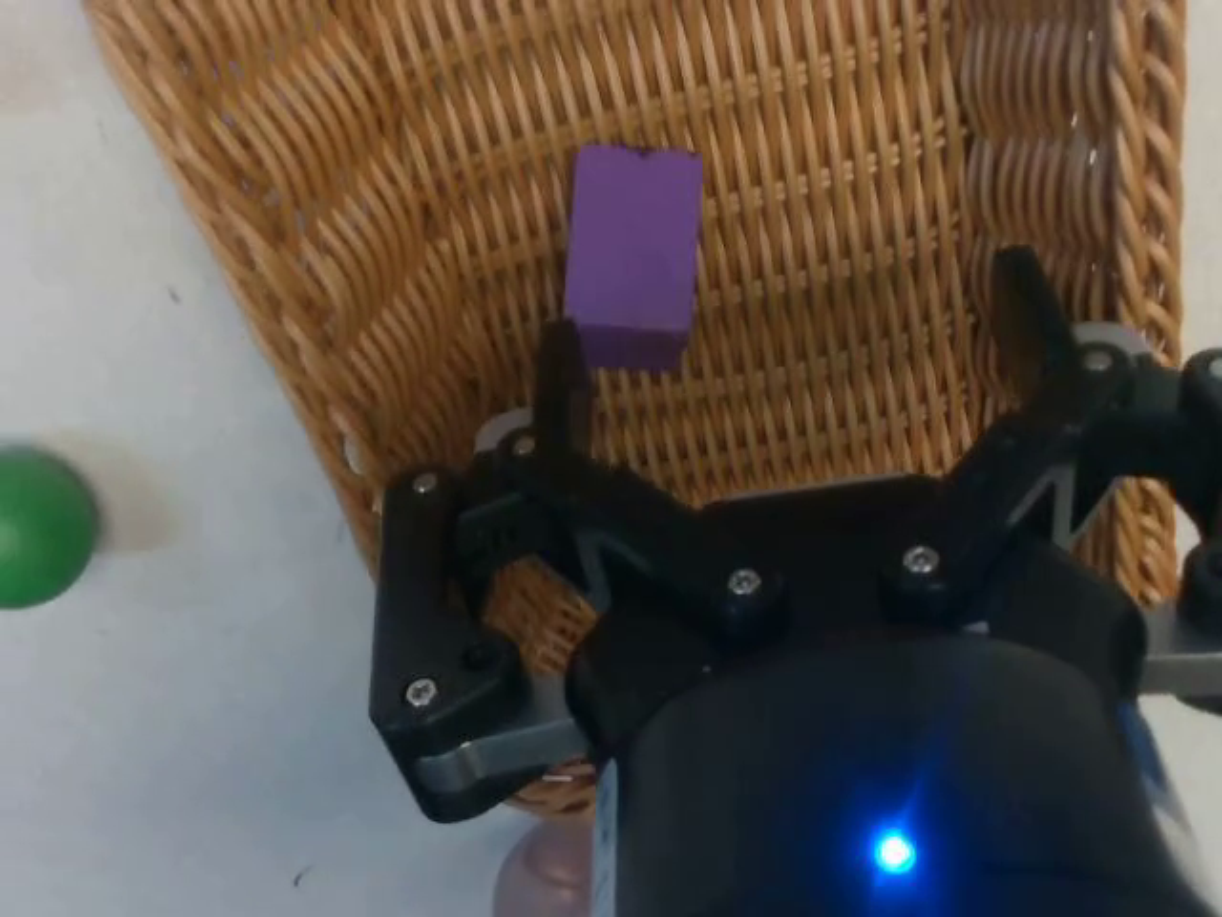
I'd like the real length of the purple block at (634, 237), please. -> About 5.3 cm
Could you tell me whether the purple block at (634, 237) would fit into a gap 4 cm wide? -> Yes
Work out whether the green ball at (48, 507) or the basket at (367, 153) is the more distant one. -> The green ball
